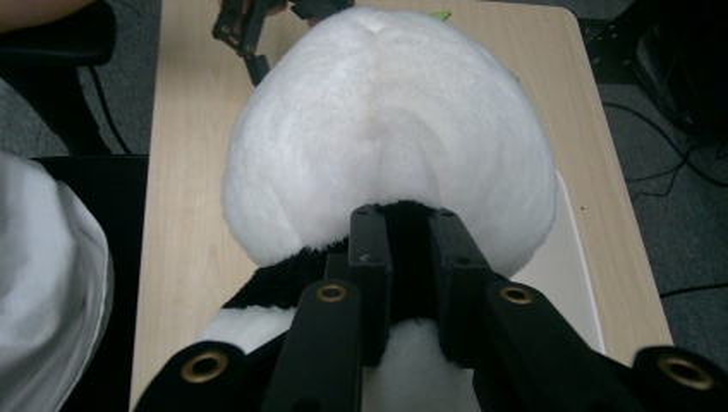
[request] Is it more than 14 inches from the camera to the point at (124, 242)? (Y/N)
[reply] Y
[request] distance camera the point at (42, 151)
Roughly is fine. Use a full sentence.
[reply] In this image, the depth of the point at (42, 151) is roughly 40 inches.
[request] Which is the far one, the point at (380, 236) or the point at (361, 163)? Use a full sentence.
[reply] From the camera's viewpoint, the farther of the point at (380, 236) and the point at (361, 163) is the point at (361, 163).
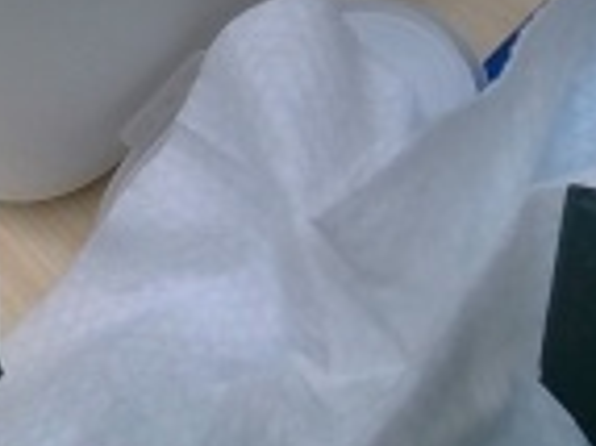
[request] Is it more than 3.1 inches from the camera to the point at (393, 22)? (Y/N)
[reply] Y
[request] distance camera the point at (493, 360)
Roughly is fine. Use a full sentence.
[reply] In this image, the depth of the point at (493, 360) is roughly 5 inches.
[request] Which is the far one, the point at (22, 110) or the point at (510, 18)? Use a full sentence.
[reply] From the camera's viewpoint, the farther of the point at (22, 110) and the point at (510, 18) is the point at (510, 18).
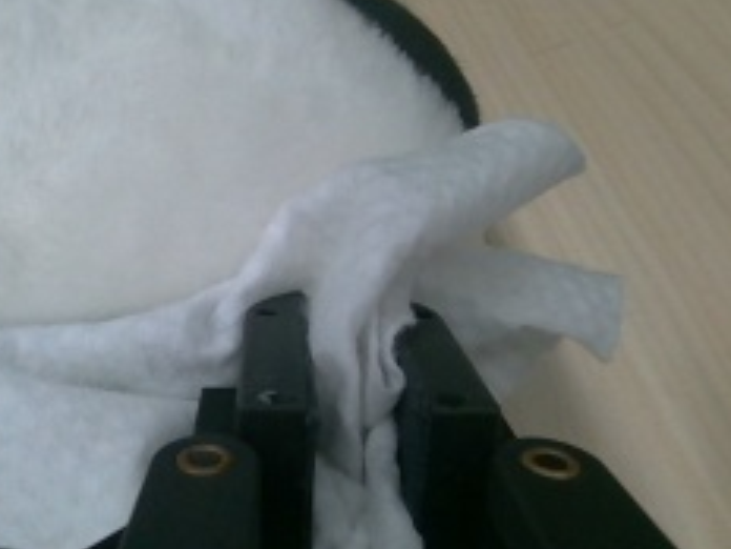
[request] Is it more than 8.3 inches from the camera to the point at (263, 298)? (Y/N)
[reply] N
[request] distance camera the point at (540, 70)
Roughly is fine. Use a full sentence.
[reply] In this image, the depth of the point at (540, 70) is roughly 11 inches.
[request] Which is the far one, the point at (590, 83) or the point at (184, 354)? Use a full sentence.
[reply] From the camera's viewpoint, the farther of the point at (590, 83) and the point at (184, 354) is the point at (590, 83).
